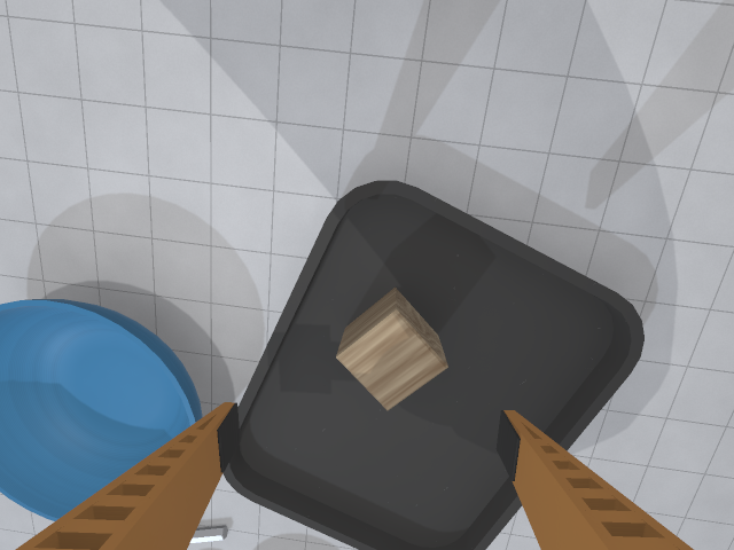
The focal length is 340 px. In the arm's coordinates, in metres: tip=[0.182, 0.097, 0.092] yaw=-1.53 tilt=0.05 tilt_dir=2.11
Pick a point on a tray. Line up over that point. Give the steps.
Tray: at (450, 423)
Going straight down, the gripper lands at: (372, 381)
Gap right in the image ≈ 0.045 m
Gap up in the image ≈ -0.048 m
Image right, in the arm's axes = (cos(yaw), sin(yaw)) = (cos(-1.53), sin(-1.53)) = (0.041, -0.999)
Image up, in the arm's axes = (-sin(yaw), cos(yaw)) = (0.999, 0.041)
Move = gap right × image right + gap up × image up = 0.045 × (0.041, -0.999) + (-0.048) × (0.999, 0.041) = (-0.046, -0.047) m
New position = tip + move = (0.182, 0.097) + (-0.046, -0.047) = (0.136, 0.050) m
Distance to move = √((-0.046)² + (-0.047)²) = 0.066 m
Already lined up (within 0.02 m)? 0.066 ≥ 0.02, so no
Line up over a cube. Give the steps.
Cube: at (391, 350)
Going straight down, the gripper lands at: (372, 381)
Gap right in the image ≈ 0.008 m
Gap up in the image ≈ 0.017 m
Image right, in the arm's axes = (cos(yaw), sin(yaw)) = (cos(-1.53), sin(-1.53)) = (0.041, -0.999)
Image up, in the arm's axes = (-sin(yaw), cos(yaw)) = (0.999, 0.041)
Move = gap right × image right + gap up × image up = 0.008 × (0.041, -0.999) + 0.017 × (0.999, 0.041) = (0.017, -0.007) m
New position = tip + move = (0.182, 0.097) + (0.017, -0.007) = (0.199, 0.090) m
Distance to move = √(0.017² + (-0.007)²) = 0.018 m
Already lined up (within 0.02 m)? 0.018 < 0.02, so yes
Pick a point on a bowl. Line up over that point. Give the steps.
Bowl: at (61, 399)
Going straight down, the gripper lands at: (372, 381)
Gap right in the image ≈ -0.195 m
Gap up in the image ≈ -0.044 m
Image right, in the arm's axes = (cos(yaw), sin(yaw)) = (cos(-1.53), sin(-1.53)) = (0.041, -0.999)
Image up, in the arm's axes = (-sin(yaw), cos(yaw)) = (0.999, 0.041)
Move = gap right × image right + gap up × image up = -0.195 × (0.041, -0.999) + (-0.044) × (0.999, 0.041) = (-0.052, 0.193) m
New position = tip + move = (0.182, 0.097) + (-0.052, 0.193) = (0.130, 0.290) m
Distance to move = √((-0.052)² + 0.193²) = 0.200 m
Already lined up (within 0.02 m)? 0.200 ≥ 0.02, so no
